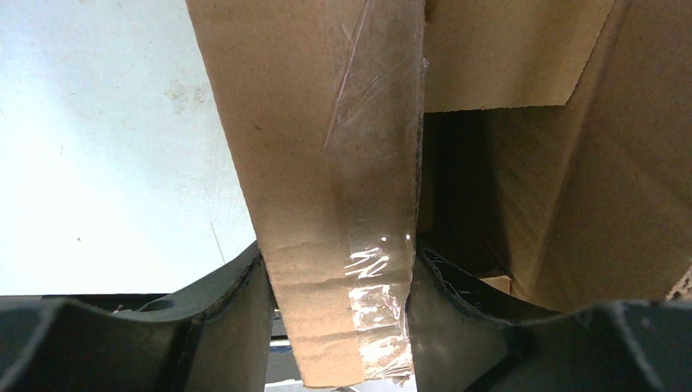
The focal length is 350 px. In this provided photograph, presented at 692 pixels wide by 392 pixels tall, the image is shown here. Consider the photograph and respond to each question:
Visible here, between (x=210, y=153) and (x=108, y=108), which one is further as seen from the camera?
(x=210, y=153)

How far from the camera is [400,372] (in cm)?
14.6

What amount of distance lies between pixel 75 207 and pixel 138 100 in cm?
8.6

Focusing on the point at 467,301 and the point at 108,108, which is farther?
the point at 108,108

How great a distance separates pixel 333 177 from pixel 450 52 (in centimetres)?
4.7

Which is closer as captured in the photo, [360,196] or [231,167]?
[360,196]

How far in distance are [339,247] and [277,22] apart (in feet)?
0.206

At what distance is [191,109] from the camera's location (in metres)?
0.208

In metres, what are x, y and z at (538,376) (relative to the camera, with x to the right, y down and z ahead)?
(0.027, 0.026, 0.050)

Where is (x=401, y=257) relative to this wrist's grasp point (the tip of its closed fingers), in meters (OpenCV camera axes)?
(0.019, 0.002, -0.038)

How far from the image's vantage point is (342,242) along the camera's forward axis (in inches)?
4.14

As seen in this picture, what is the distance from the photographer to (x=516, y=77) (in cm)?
10.3

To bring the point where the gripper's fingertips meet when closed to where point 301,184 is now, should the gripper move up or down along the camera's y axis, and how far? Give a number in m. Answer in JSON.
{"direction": "up", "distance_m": 0.021}

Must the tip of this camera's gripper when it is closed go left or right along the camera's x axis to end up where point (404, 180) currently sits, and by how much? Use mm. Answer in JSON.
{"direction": "right", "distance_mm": 18}

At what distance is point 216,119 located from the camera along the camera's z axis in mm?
215

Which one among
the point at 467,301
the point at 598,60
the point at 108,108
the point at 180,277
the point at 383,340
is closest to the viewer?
the point at 467,301

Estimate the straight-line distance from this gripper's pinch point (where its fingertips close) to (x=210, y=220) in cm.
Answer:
14.4

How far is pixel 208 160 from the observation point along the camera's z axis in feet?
0.749

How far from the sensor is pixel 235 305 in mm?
84

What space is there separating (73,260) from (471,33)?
11.15 inches

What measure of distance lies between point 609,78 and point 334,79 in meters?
0.078

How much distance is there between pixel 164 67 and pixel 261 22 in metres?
0.152

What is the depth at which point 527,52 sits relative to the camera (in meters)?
0.099

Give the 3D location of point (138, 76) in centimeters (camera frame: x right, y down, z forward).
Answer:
(-11.5, -6.6, 19.0)

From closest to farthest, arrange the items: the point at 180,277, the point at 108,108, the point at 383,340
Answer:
the point at 383,340 < the point at 108,108 < the point at 180,277

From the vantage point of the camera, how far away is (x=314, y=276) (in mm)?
112

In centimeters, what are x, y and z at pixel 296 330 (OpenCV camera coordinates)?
(-1.9, 4.8, 12.7)
